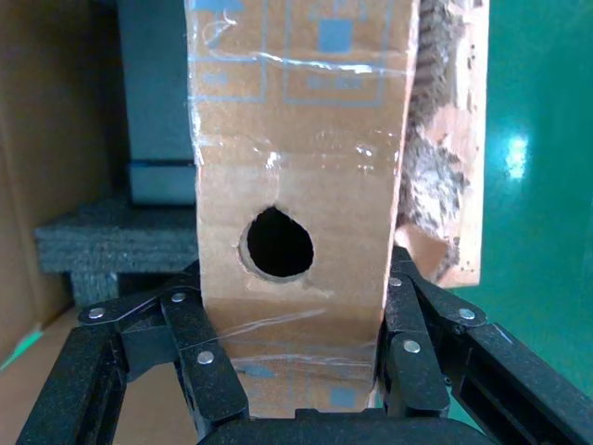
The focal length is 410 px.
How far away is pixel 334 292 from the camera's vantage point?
10.4 cm

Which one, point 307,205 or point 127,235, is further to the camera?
point 127,235

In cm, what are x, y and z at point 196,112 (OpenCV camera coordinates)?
(-2.3, -2.5, 9.3)

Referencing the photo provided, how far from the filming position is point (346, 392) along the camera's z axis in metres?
0.115

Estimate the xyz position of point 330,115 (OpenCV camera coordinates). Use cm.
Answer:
(0.8, -2.4, 9.1)

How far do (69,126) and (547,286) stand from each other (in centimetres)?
47.7

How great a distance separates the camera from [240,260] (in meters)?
0.104

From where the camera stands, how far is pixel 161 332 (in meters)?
0.108

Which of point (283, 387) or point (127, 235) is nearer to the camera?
point (283, 387)

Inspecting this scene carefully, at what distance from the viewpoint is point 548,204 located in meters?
0.380

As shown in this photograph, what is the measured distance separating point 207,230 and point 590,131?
39.1cm

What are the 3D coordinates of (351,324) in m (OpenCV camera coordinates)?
(0.015, 0.027, 0.107)

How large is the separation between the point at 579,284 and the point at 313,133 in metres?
0.433

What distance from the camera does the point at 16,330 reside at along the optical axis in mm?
292

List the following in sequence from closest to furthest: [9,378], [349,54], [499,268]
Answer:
[349,54]
[9,378]
[499,268]

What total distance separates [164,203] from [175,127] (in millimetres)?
69

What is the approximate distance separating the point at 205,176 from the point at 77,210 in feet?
0.994

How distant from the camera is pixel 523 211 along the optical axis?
0.382 meters

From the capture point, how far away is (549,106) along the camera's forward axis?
13.81 inches

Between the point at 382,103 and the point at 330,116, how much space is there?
1.2 cm

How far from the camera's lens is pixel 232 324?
110 mm

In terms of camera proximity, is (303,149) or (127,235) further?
(127,235)

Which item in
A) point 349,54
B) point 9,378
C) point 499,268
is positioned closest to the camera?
point 349,54
